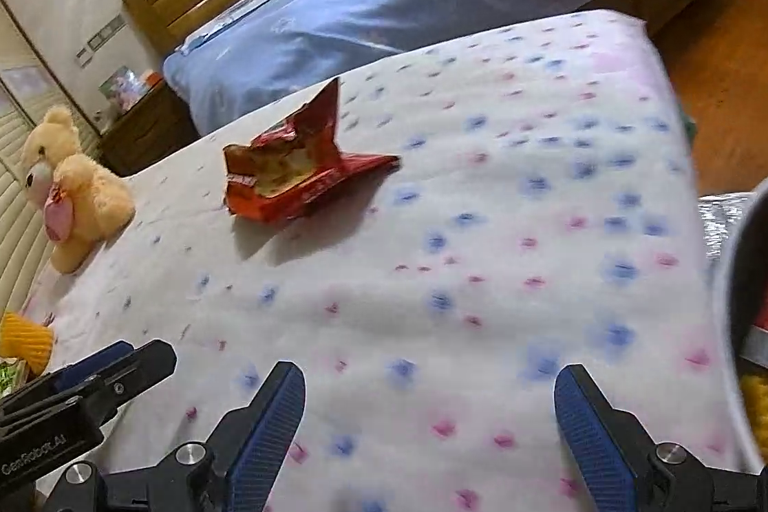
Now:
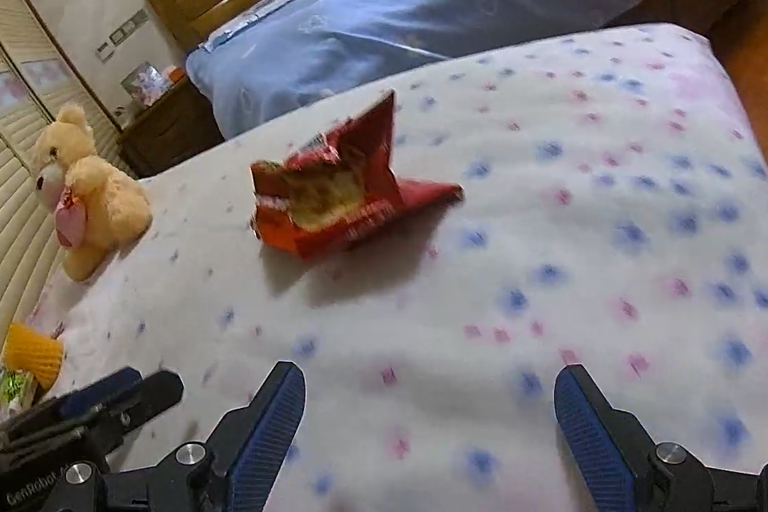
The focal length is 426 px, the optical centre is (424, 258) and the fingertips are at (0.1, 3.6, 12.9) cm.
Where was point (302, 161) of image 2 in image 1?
[265, 140]
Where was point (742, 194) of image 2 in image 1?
[640, 145]
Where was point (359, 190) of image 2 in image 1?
[312, 163]
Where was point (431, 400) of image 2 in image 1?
[369, 323]
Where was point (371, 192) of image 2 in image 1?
[321, 163]
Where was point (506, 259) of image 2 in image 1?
[431, 211]
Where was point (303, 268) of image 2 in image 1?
[268, 234]
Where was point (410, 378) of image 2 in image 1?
[351, 308]
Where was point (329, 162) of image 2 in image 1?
[287, 140]
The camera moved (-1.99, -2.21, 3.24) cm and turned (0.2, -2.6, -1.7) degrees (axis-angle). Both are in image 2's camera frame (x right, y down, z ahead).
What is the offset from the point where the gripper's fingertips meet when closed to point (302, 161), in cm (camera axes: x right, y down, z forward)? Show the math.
Same point in image 1: (265, 140)
Lens distortion: too large to triangulate
Estimated depth ≈ 20.2 cm
Right of the camera ≈ -6.1 cm
Down from the camera ≈ -4.8 cm
From the fingertips = (right, down, depth) − fingertips = (-6.1, -4.8, 20.2) − (0.1, 3.6, 12.9) = (-6.2, -8.4, 7.3) cm
Would closing now pinch that exact spot? no
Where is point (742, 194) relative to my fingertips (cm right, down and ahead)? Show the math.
Same point in image 1: (640, 145)
Lens distortion: too large to triangulate
Estimated depth ≈ 13.5 cm
Right of the camera ≈ 12.8 cm
Down from the camera ≈ -2.6 cm
From the fingertips = (right, down, depth) − fingertips = (12.8, -2.6, 13.5) − (0.1, 3.6, 12.9) = (12.7, -6.2, 0.6) cm
Would closing now pinch that exact spot? no
